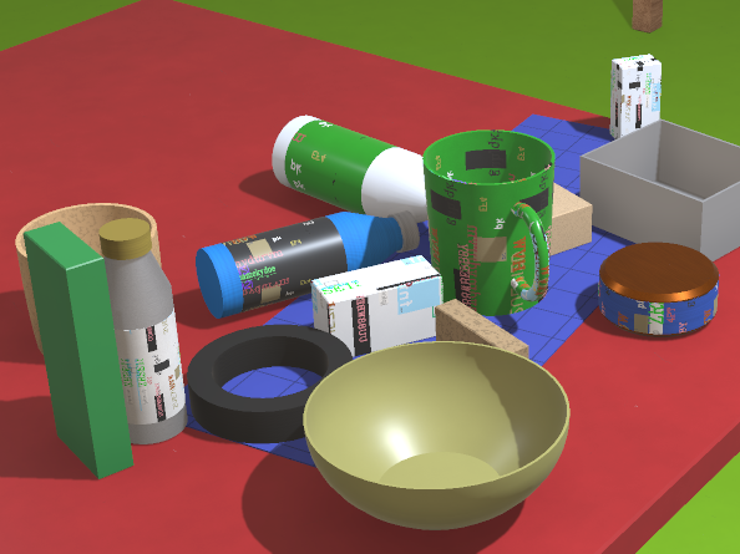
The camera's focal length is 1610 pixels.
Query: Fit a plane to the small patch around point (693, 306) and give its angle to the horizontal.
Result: 90 degrees
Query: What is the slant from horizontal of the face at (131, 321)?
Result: 90 degrees
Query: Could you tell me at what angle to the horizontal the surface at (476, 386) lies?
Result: 59 degrees
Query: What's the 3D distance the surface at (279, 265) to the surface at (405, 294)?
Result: 0.102 metres
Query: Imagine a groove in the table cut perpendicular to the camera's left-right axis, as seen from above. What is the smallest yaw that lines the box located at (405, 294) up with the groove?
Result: 70 degrees
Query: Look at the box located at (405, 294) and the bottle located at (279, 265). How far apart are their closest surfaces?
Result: 0.042 metres
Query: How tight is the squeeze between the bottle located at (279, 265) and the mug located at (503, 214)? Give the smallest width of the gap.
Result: 0.018 metres
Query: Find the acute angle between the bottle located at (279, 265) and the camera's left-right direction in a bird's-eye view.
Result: 26 degrees
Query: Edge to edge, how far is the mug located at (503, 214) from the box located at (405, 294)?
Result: 0.015 metres
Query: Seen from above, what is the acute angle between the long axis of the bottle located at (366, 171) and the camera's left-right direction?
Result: 44 degrees
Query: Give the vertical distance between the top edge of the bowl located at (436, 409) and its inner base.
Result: 0.056 metres
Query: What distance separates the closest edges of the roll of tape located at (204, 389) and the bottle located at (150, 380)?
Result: 0.003 metres
